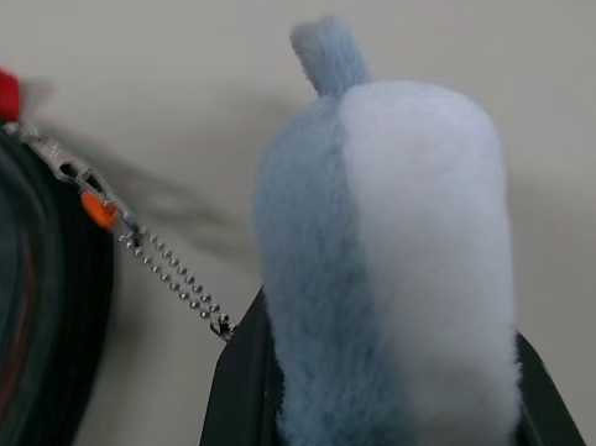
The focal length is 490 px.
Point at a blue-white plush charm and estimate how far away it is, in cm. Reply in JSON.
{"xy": [383, 276], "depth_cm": 5.8}
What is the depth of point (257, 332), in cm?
7.4
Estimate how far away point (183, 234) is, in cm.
13.6
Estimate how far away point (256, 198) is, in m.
0.070
